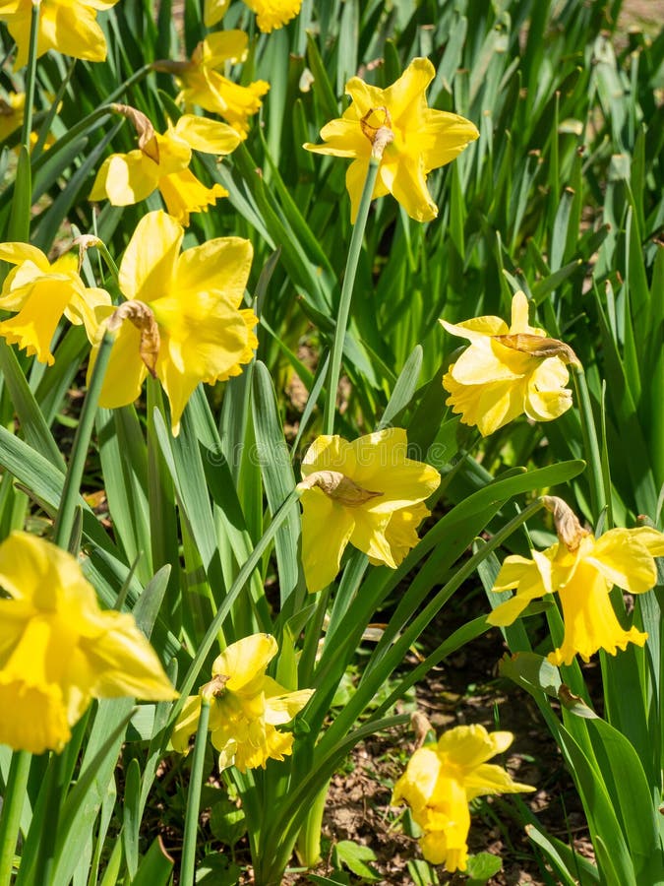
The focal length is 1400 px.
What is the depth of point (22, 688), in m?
0.493
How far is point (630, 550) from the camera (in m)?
0.591
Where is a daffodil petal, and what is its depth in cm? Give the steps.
Location: (323, 537)
Edge pixels: (321, 590), (325, 494)
Span in the image = sqrt((325 - 321)^2 + (590 - 494)^2) = 96 px
Real span: about 4.3 cm
Distance = focal length * real span / span in the image = 1400 * 4.3 / 96 = 62.7 cm
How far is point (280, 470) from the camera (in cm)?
73.9
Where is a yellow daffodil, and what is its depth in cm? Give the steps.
Location: (179, 314)
Edge pixels: (173, 432), (207, 241)
Span in the image = sqrt((207 - 173)^2 + (432 - 241)^2) = 194 px
Real span: about 7.9 cm
Distance = focal length * real span / span in the image = 1400 * 7.9 / 194 = 57.0 cm
